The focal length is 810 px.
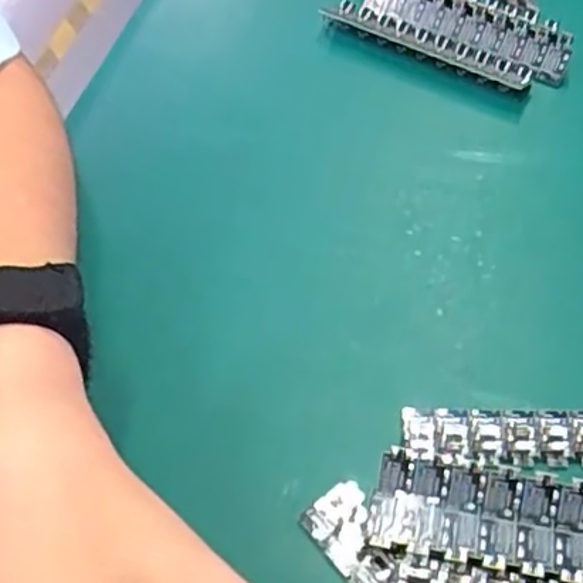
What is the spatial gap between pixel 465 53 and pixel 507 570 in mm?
242

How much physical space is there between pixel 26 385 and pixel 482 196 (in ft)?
0.65

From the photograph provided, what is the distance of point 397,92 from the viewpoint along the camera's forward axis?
0.37 meters

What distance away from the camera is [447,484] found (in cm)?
24.7

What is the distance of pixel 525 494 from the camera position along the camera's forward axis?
0.24 metres

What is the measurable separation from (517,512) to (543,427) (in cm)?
3.3

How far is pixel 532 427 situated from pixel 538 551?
42 mm

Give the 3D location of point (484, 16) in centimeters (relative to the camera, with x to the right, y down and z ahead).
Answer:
(9.4, -13.4, 38.3)

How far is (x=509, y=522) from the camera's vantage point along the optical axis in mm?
239

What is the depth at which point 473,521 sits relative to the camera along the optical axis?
0.789ft

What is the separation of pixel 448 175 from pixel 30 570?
0.23 m

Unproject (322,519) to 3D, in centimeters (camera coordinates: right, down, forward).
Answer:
(1.0, 6.9, 25.1)

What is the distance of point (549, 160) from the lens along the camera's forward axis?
13.33 inches

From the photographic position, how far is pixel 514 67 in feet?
1.21

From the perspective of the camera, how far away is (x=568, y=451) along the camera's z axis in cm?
25.7

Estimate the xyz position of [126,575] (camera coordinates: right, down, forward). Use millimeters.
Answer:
(-34, 60, 179)

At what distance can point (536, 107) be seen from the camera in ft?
1.19

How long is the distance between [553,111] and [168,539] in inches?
10.39
